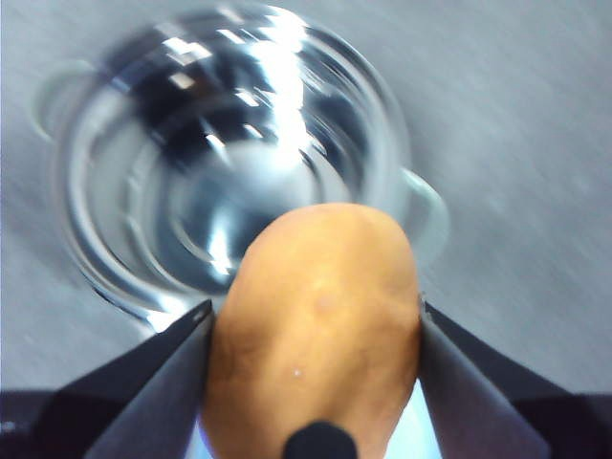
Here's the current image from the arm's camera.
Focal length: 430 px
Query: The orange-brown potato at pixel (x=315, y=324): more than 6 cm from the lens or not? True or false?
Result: True
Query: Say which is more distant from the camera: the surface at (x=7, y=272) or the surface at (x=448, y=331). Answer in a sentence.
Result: The surface at (x=7, y=272) is the farther one.
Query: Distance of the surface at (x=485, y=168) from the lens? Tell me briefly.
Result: Looks like 43.4 cm.
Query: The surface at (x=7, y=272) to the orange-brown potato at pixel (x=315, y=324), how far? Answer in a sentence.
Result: My estimate is 41.4 cm.
